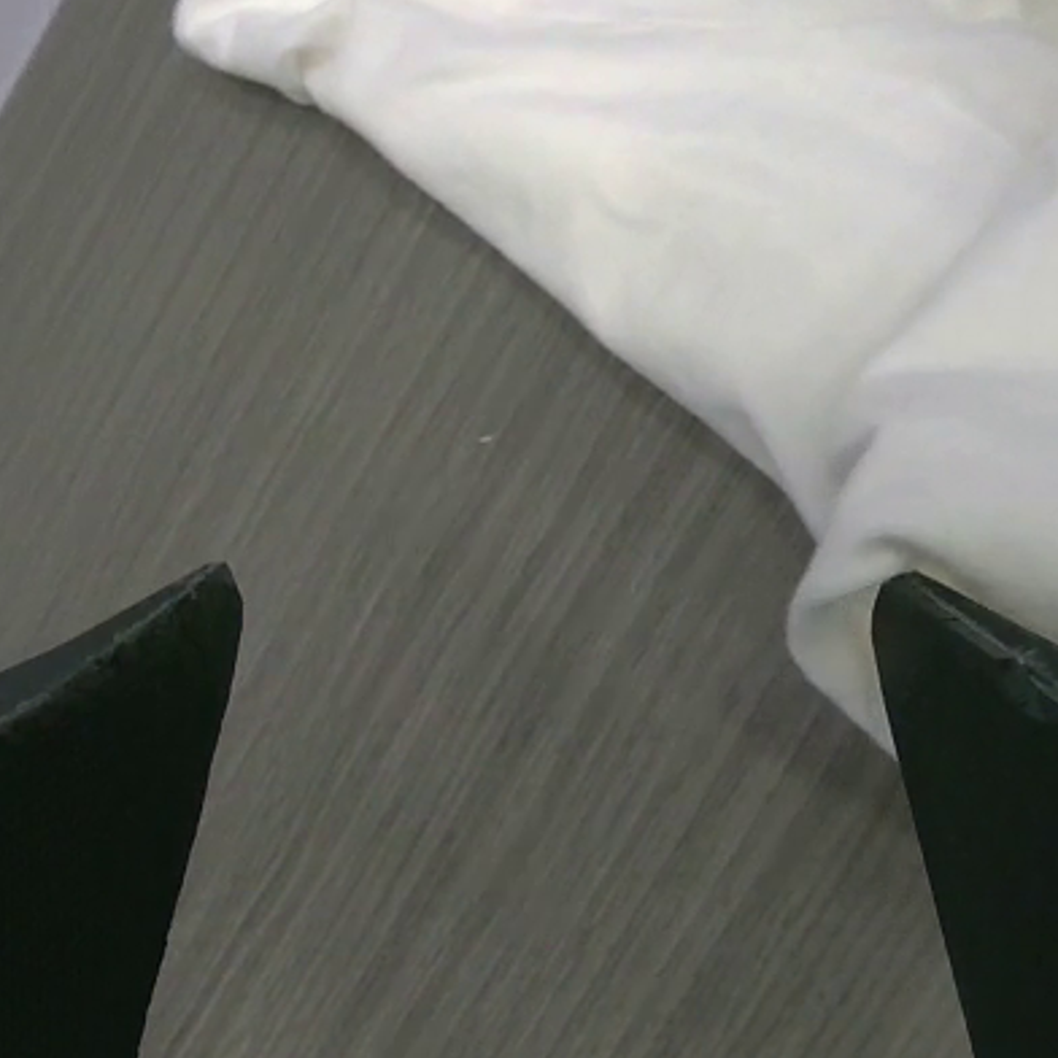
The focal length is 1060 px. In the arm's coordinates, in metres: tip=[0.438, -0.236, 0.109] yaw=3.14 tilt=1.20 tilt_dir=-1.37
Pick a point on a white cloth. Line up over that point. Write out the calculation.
White cloth: pixel (932, 136)
Going straight down, the gripper lands at: (768, 651)
Offset right in the image ≈ 0.047 m
Offset up in the image ≈ 0.099 m
Image right, in the arm's axes = (cos(yaw), sin(yaw)) = (cos(3.14), sin(3.14)) = (-1.000, 0.002)
Image up, in the arm's axes = (-sin(yaw), cos(yaw)) = (-0.002, -1.000)
Move = offset right × image right + offset up × image up = 0.047 × (-1.000, 0.002) + 0.099 × (-0.002, -1.000) = (-0.047, -0.099) m
Target = tip + move = (0.438, -0.236) + (-0.047, -0.099) = (0.391, -0.335) m
Distance to move = √((-0.047)² + (-0.099)²) = 0.110 m
Lined up already (within 0.02 m)? 0.110 ≥ 0.02, so no
